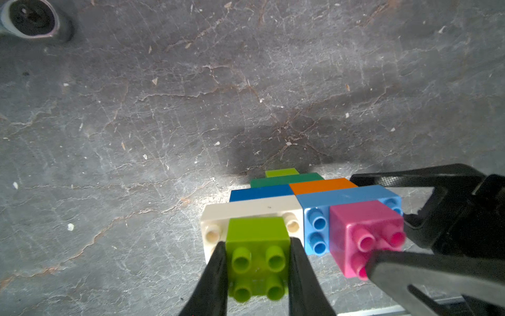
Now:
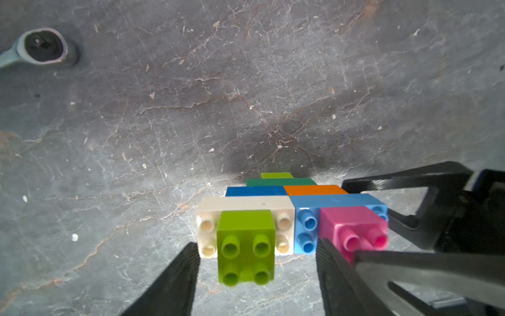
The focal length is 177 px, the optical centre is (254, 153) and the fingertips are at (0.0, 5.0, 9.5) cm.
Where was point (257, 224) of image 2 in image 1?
[269, 234]
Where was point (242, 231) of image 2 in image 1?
[253, 243]
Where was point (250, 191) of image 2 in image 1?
[256, 193]
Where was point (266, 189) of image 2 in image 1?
[272, 189]
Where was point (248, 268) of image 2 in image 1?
[261, 283]
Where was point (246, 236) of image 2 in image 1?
[257, 248]
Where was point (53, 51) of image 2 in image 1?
[43, 24]
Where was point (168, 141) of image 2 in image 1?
[171, 131]
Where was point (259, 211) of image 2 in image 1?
[269, 217]
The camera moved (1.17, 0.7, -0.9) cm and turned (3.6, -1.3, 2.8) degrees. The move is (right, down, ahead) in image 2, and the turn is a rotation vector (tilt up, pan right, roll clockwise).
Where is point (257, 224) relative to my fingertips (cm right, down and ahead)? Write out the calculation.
Same point in image 1: (269, 234)
Lens distortion: small
Without the rotation = (269, 234) rotated by (-3.6, 1.3, -2.8) degrees = (278, 247)
Disparity in y = 247 - 224 = 23 px
Pixels from centre = 247 - 153 = 94 px
Depth = (focal length * move down - pixels from centre * move ahead) / disparity = (177 * 0.7 - 94 * (-0.9)) / 23 = (123.9 - (-84.6)) / 23 = 208.5 / 23 = 9.1 cm
Right of the camera: about 0.1 cm
Down from the camera: about 3.4 cm
Offset = (right, down, depth) - fingertips = (0.1, 3.4, 9.1) - (0.0, 5.0, 9.5) = (0.1, -1.6, -0.4) cm
Between the fingers? maybe
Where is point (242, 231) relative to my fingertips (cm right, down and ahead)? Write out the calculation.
Same point in image 1: (253, 243)
Lens distortion: small
Without the rotation = (253, 243) rotated by (-3.6, 1.3, -2.8) degrees = (262, 257)
Disparity in y = 257 - 231 = 26 px
Pixels from centre = 257 - 153 = 104 px
Depth = (focal length * move down - pixels from centre * move ahead) / disparity = (177 * 0.7 - 104 * (-0.9)) / 26 = (123.9 - (-93.6)) / 26 = 217.5 / 26 = 8.4 cm
Right of the camera: about -0.6 cm
Down from the camera: about 3.5 cm
Offset = (right, down, depth) - fingertips = (-0.6, 3.5, 8.4) - (0.0, 5.0, 9.5) = (-0.6, -1.5, -1.1) cm
Between the fingers? no
